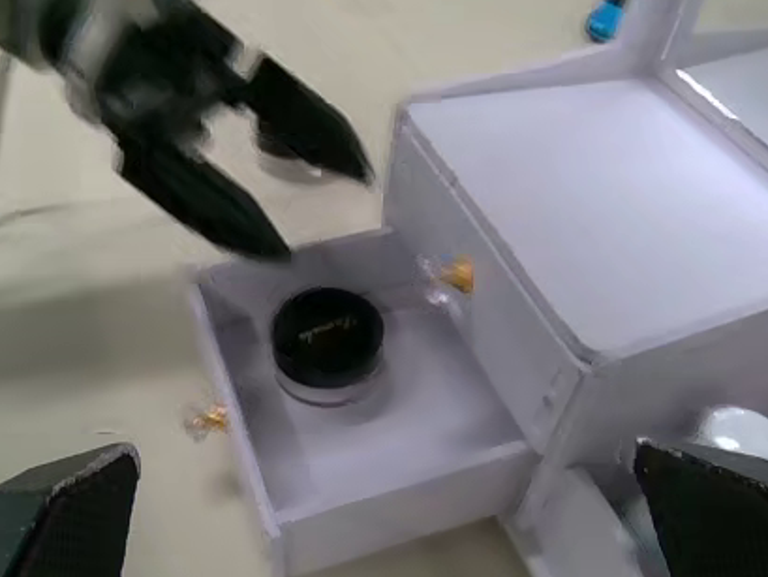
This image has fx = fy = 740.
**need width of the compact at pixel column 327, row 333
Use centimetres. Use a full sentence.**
The compact at pixel column 327, row 333 has a width of 5 cm.

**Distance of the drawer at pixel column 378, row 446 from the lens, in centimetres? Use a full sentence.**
Seen from the camera, the drawer at pixel column 378, row 446 lies at a depth of 34 cm.

